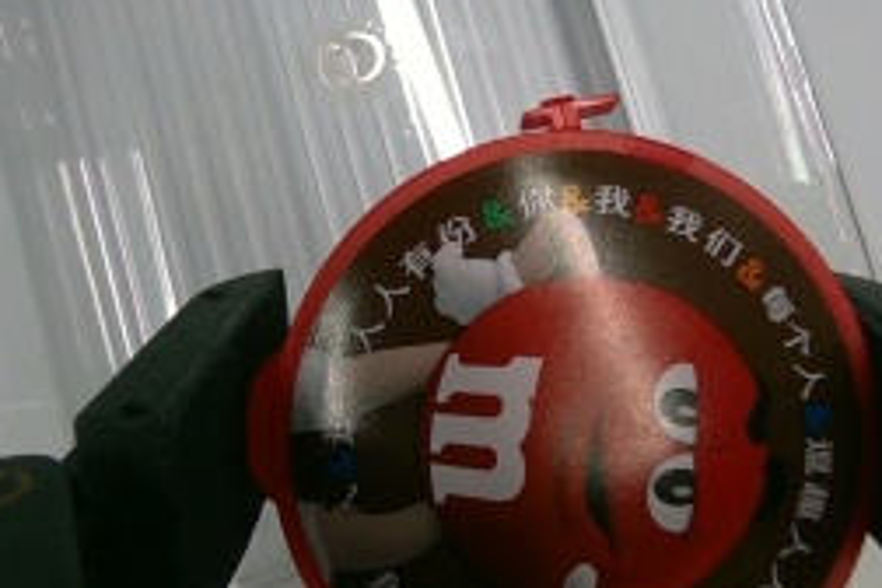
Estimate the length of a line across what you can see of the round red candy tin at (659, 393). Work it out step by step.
Actual span ≈ 5.6 cm
Opposite edges: (271, 393), (869, 393)
Span in pixels = 869 − 271 = 598 px
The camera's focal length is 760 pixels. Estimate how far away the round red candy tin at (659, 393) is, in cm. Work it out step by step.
Distance = focal length × actual span / span in pixels = 760 × 5.6 / 598 = 7.1 cm
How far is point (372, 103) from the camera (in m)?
0.208
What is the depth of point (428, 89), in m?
0.211
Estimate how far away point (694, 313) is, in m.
0.069
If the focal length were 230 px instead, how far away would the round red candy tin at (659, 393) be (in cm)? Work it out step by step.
Distance = focal length × actual span / span in pixels = 230 × 5.6 / 598 = 2.2 cm
